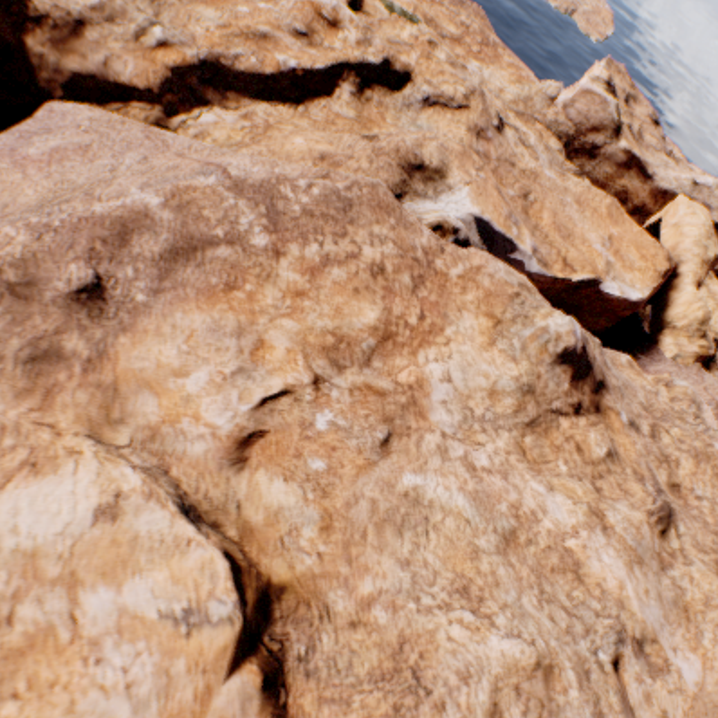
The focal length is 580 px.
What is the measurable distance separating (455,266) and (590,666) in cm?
1804

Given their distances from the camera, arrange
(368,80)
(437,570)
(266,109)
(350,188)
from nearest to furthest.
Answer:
(437,570), (350,188), (266,109), (368,80)

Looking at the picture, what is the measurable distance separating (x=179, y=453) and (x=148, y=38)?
22.3 metres

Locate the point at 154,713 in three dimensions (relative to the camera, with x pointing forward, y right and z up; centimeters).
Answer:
(1210, -422, -746)

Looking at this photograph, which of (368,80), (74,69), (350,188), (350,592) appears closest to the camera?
(350,592)

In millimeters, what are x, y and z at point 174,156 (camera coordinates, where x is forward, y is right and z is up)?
(25672, -7144, 7958)

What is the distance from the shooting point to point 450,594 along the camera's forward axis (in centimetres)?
1624

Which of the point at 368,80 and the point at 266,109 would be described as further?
the point at 368,80

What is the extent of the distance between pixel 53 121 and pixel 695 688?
32.4 m

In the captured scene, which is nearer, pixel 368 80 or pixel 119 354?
pixel 119 354

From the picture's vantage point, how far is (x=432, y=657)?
554 inches

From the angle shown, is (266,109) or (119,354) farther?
(266,109)

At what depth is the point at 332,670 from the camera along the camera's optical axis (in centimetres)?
1433

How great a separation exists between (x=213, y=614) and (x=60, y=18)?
26269 millimetres

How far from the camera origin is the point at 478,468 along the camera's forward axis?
70.1ft

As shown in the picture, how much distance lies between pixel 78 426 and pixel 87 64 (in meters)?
19.3

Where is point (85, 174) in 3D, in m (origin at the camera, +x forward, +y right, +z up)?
(23.51, -9.60, 6.48)

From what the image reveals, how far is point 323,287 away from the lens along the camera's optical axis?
23.0 m

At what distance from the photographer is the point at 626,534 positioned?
21.1 m

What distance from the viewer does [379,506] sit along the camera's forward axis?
18.6 meters

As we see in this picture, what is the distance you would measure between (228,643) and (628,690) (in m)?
12.6

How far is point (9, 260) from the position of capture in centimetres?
1792

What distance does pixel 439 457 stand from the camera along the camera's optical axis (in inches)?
825
